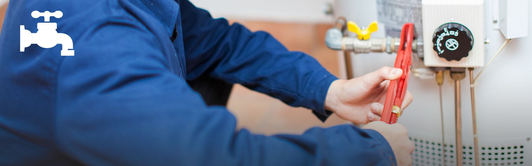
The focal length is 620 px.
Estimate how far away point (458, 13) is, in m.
1.013
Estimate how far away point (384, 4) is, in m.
1.179
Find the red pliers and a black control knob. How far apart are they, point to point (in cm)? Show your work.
Red pliers: at (402, 81), depth ~ 105.0 cm
Black control knob: at (453, 41), depth ~ 101.3 cm
Gap across the image ~ 10.1 cm
Depth gap = 105.0 - 101.3 = 3.7 cm
Total distance = sqrt(gap across the image**2 + depth gap**2) = sqrt(10.1**2 + 3.7**2) = 10.8 cm
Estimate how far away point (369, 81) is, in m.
1.073
